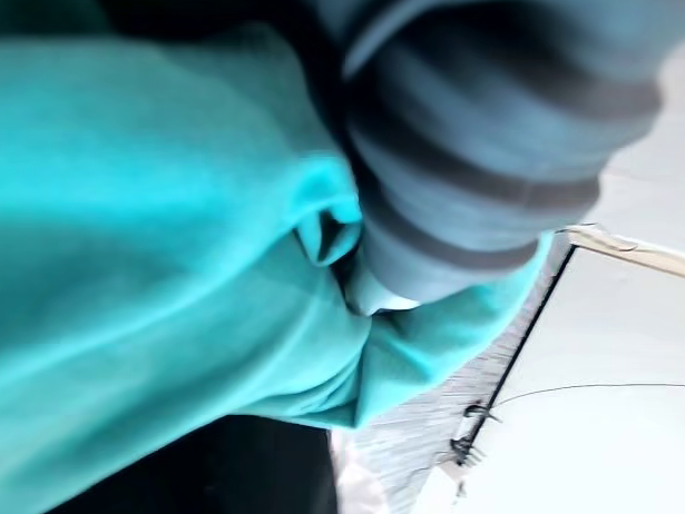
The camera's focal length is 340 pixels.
Measure how far the point at <444, 99> and the point at <541, 185> are from each other. Measure in cm. No need to be exact.
~3 centimetres
Quick one: depth of the point at <85, 405> (cm)? No need to be exact.
~8 centimetres
Please report the distance between the lens and the point at <541, 185>. Measure in cm. No need to be exact.
~8 centimetres
What's the range from the camera to the point at <444, 99> (cm)? No need to be exact.
~7 centimetres
